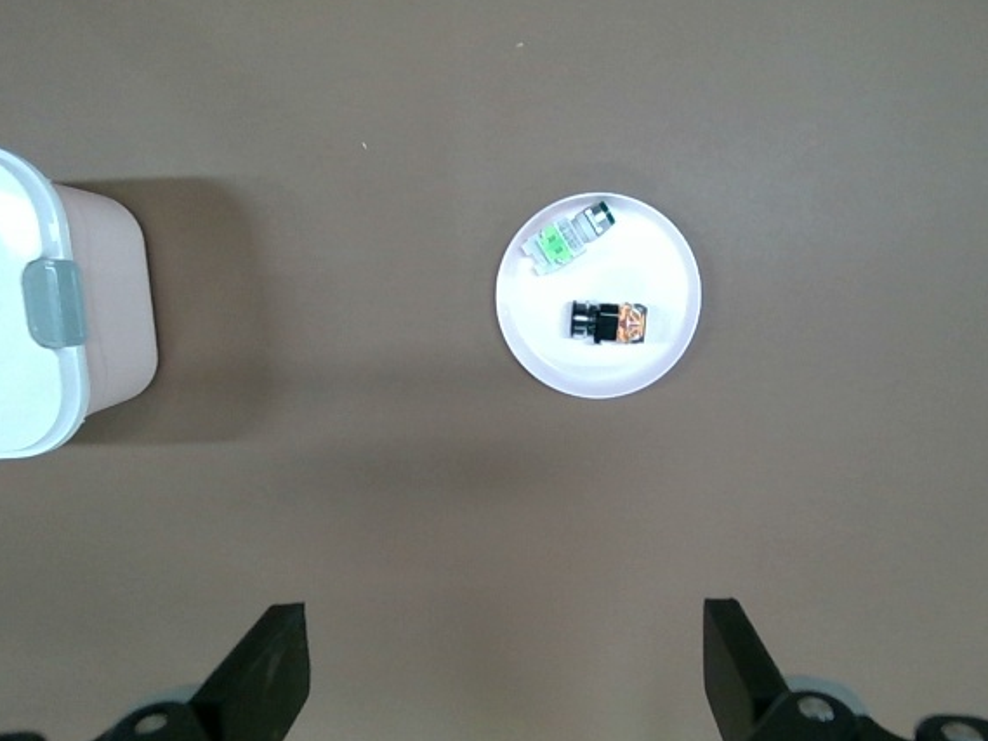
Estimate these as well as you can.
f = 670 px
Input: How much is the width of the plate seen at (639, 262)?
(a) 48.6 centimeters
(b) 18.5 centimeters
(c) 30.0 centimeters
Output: (b) 18.5 centimeters
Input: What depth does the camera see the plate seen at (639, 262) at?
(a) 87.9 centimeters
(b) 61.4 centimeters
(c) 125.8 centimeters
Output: (b) 61.4 centimeters
